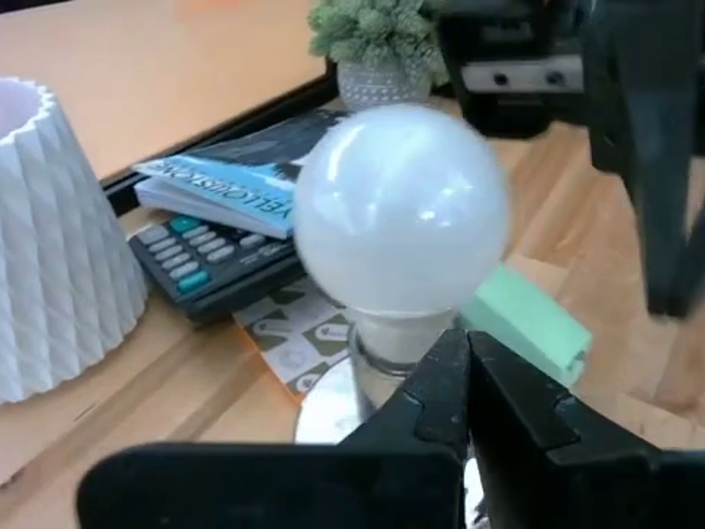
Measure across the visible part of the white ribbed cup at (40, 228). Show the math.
Actual size ≈ 14.4 cm
Edges: (40, 85), (40, 391)
Apparent size = 391 − 85 = 306 px
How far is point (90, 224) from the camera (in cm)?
22.4
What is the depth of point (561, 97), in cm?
16.6
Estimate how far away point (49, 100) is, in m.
0.21
